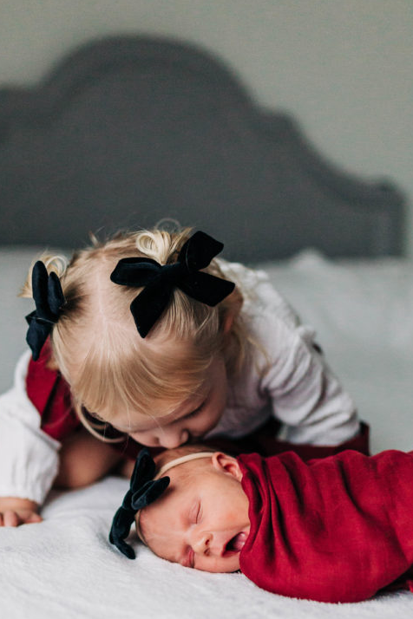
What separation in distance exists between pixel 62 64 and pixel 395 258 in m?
1.25

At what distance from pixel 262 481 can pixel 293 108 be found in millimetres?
1800

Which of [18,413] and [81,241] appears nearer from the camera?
[18,413]

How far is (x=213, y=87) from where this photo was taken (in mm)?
2279

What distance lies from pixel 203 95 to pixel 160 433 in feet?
4.93

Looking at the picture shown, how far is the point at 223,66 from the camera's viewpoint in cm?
229

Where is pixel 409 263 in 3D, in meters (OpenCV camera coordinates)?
(0.66, -0.15, 2.45)

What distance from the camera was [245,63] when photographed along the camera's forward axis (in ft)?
7.73

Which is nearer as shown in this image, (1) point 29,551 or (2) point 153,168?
(1) point 29,551

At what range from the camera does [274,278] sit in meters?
2.04

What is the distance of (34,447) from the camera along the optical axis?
1160mm

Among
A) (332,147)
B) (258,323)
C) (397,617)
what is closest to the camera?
(397,617)

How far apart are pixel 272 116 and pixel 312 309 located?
2.39 feet

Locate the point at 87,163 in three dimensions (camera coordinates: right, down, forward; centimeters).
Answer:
(-34, -42, 213)

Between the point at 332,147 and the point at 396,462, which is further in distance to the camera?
the point at 332,147

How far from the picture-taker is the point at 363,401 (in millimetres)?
1566

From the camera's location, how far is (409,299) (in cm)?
210

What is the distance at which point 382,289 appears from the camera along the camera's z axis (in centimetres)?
211

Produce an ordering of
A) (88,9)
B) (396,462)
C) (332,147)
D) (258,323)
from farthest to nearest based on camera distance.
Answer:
(332,147) > (88,9) > (258,323) > (396,462)

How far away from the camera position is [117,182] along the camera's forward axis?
2170 mm

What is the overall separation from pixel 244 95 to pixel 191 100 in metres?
0.17

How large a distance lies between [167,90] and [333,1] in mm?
656

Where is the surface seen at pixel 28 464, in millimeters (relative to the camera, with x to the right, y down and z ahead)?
(-277, 240, 1140)
